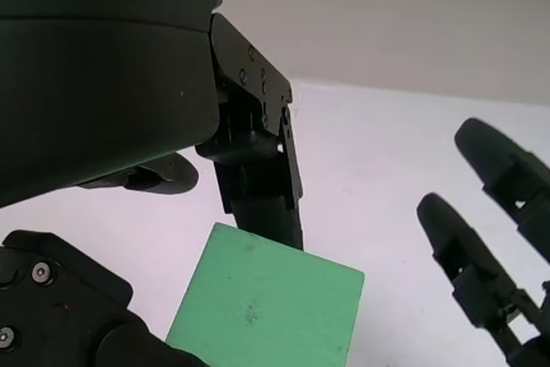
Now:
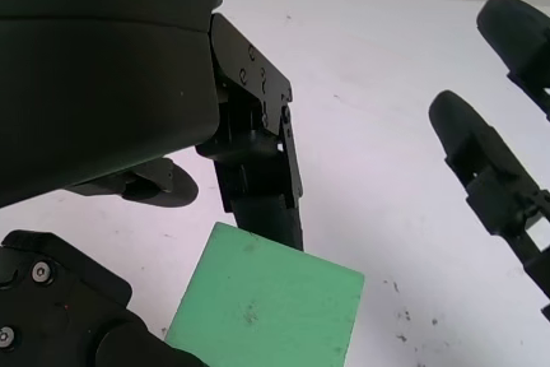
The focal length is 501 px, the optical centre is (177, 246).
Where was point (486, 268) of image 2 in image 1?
[484, 357]
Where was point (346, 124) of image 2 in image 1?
[351, 214]
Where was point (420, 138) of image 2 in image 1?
[420, 229]
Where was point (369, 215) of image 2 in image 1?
[372, 302]
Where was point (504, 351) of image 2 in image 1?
out of view
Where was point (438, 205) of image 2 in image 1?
[437, 294]
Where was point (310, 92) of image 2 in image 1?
[317, 183]
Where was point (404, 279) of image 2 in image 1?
[405, 365]
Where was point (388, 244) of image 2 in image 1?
[390, 330]
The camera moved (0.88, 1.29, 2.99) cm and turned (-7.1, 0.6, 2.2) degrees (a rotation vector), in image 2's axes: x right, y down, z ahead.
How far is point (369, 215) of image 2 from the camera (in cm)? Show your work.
Same point in image 1: (372, 302)
Lens distortion: small
Corrected for the turn = (372, 302) rotated by (7.1, -0.6, -2.2) degrees = (366, 232)
Disparity in y = 232 - 215 = 17 px
Pixels from centre = 232 - 246 = -14 px
Depth = (focal length * move down - pixels from centre * move ahead) / disparity = (501 * 1.29 - (-14) * 2.99) / 17 = (646.29 - (-41.86)) / 17 = 688.15 / 17 = 40.5 cm
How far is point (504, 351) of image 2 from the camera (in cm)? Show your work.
Same point in image 1: out of view, so can't triangulate
Depth by eye ~ 33.2 cm
